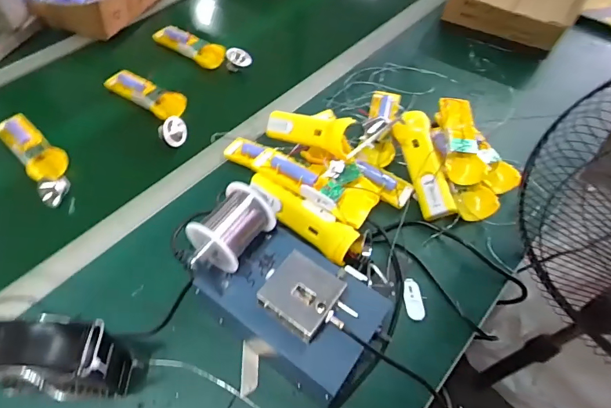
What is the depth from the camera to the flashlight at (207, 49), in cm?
79.2
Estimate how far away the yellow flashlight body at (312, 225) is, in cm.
52.5
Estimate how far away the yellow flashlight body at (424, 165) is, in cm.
58.1
